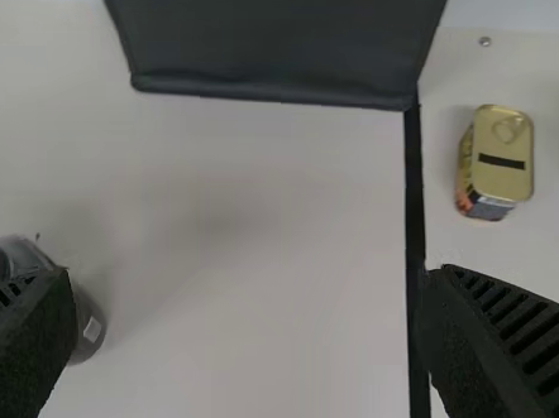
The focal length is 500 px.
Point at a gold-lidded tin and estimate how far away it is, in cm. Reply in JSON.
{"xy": [496, 159], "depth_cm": 44.4}
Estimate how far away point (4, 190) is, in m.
0.477
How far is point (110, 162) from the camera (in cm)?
49.0
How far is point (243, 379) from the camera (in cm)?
41.2
